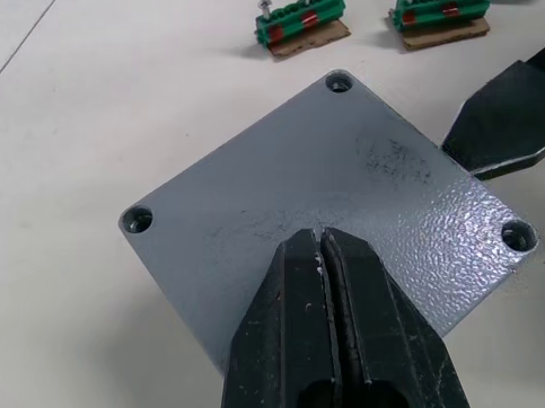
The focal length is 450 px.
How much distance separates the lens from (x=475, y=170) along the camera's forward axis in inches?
5.06

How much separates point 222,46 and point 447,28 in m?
0.11

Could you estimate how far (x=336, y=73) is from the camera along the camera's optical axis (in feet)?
0.45

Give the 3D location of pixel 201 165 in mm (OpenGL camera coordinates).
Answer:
(-20, 11, -124)

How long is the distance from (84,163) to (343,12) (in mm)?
155

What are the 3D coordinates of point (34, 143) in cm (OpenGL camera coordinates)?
(-11.1, 2.8, -20.5)

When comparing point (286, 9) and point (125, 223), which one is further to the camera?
point (286, 9)

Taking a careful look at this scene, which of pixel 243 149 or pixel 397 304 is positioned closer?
pixel 397 304

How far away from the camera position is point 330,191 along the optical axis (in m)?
0.12

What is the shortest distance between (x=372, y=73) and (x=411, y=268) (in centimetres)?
14.0

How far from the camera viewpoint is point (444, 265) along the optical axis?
104 mm

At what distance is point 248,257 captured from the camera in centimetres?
11.0

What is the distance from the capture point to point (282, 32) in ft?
0.69

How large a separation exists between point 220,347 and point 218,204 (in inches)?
1.46

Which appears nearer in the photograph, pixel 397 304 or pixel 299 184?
pixel 397 304

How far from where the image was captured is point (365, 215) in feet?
0.37

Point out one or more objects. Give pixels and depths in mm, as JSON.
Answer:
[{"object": "lid", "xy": [334, 204], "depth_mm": 114}]

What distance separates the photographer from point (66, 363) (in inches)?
6.00
